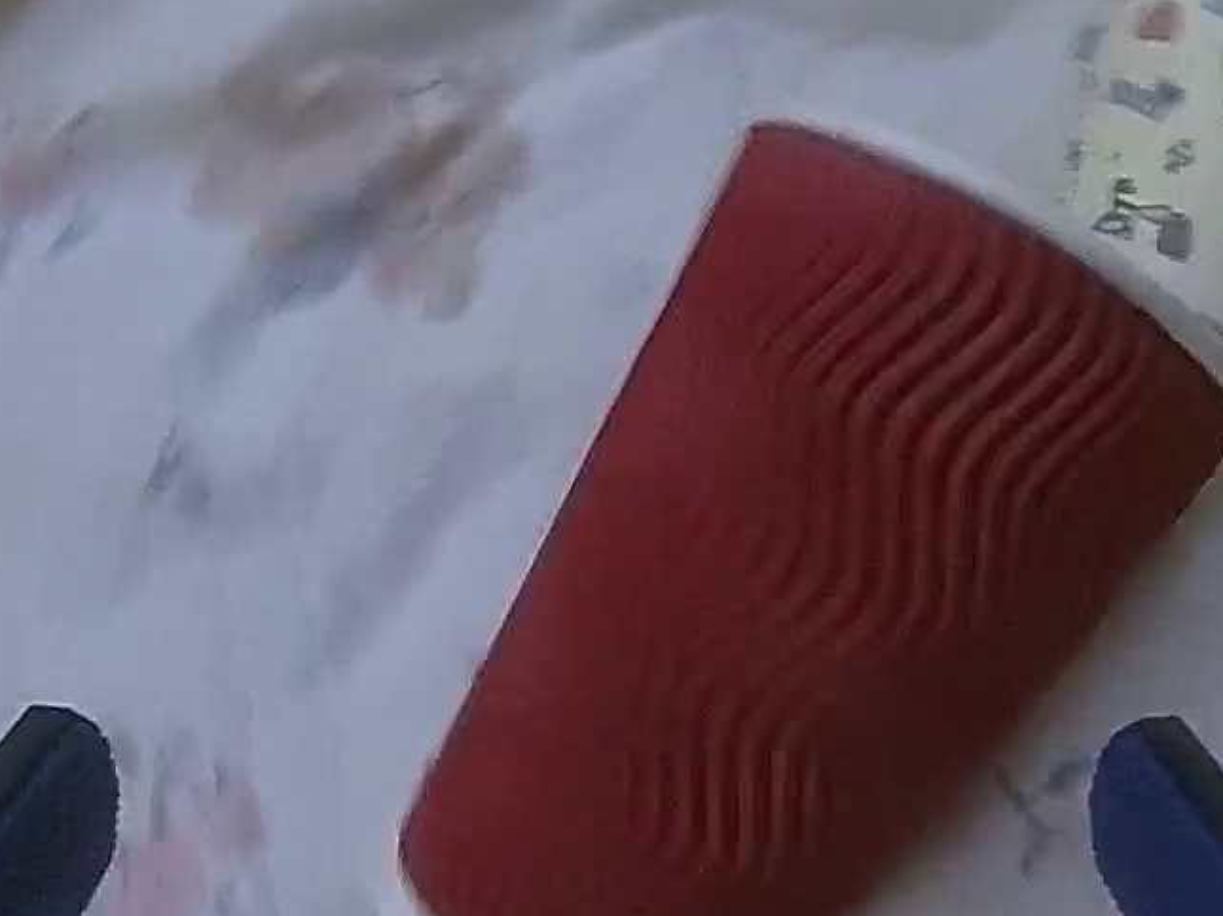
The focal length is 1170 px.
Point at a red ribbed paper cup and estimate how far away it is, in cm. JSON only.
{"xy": [894, 444], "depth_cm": 12.7}
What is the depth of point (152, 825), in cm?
21.8
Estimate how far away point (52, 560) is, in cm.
23.6
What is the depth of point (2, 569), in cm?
23.9
